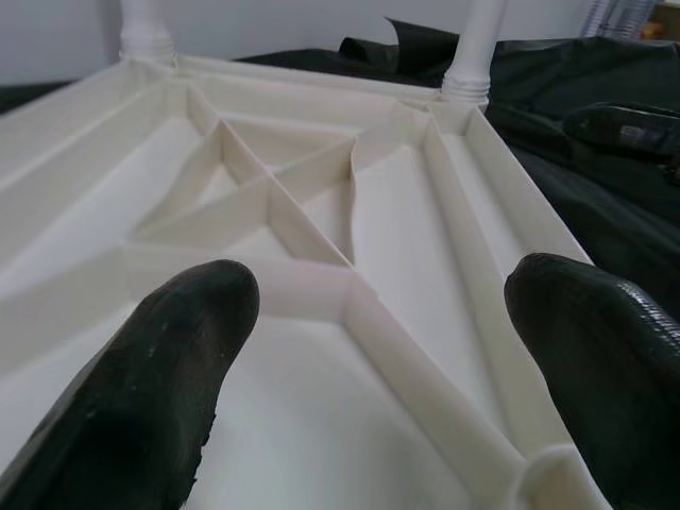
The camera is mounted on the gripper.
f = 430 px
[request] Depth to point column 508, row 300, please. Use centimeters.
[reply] 10.2 cm.
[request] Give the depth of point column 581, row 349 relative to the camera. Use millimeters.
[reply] 75 mm.
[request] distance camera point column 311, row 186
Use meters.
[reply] 0.269 m.
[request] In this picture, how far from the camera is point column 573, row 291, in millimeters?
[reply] 76 mm.
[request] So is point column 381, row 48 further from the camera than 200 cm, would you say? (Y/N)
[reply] N.
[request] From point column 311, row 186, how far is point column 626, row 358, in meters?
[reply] 0.221 m.
